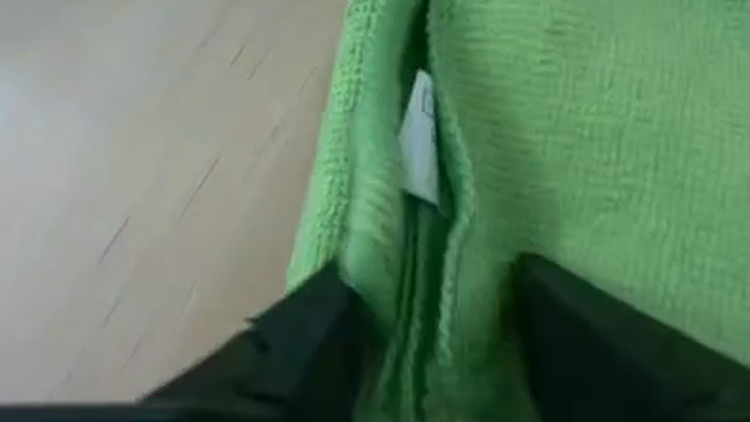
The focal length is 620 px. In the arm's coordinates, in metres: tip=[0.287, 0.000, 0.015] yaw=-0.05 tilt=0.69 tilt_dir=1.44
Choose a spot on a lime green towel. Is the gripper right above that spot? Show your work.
Lime green towel: at (637, 40)
Going straight down, the gripper lands at: (440, 279)
Offset right in the picture ≈ 0.036 m
Offset up in the picture ≈ 0.042 m
Picture right, in the arm's axes = (cos(yaw), sin(yaw)) = (cos(-0.05), sin(-0.05)) = (0.999, -0.050)
Picture up, in the arm's axes = (-sin(yaw), cos(yaw)) = (0.050, 0.999)
Move = offset right × picture right + offset up × picture up = 0.036 × (0.999, -0.050) + 0.042 × (0.050, 0.999) = (0.038, 0.040) m
Target = tip + move = (0.287, 0.000) + (0.038, 0.040) = (0.325, 0.040) m
Length of the move = √(0.038² + 0.040²) = 0.055 m
Lined up (within 0.02 m)? 0.055 ≥ 0.02, so no
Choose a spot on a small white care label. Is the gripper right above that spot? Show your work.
Small white care label: at (418, 135)
Going straight down, the gripper lands at: (440, 279)
Offset right in the picture ≈ -0.005 m
Offset up in the picture ≈ 0.021 m
Picture right, in the arm's axes = (cos(yaw), sin(yaw)) = (cos(-0.05), sin(-0.05)) = (0.999, -0.050)
Picture up, in the arm's axes = (-sin(yaw), cos(yaw)) = (0.050, 0.999)
Move = offset right × picture right + offset up × picture up = -0.005 × (0.999, -0.050) + 0.021 × (0.050, 0.999) = (-0.004, 0.021) m
Target = tip + move = (0.287, 0.000) + (-0.004, 0.021) = (0.283, 0.021) m
Length of the move = √((-0.004)² + 0.021²) = 0.021 m
Lined up (within 0.02 m)? 0.021 ≥ 0.02, so no
